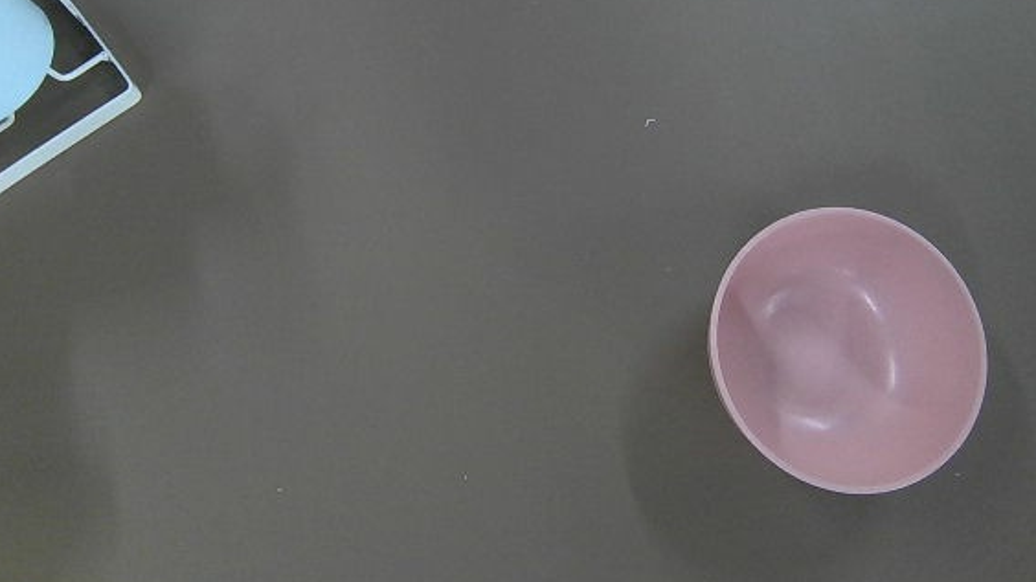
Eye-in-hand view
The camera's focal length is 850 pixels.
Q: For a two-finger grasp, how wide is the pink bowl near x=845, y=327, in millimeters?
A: Just about 132 mm.
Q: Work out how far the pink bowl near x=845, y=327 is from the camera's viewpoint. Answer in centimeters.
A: 45 cm from the camera.
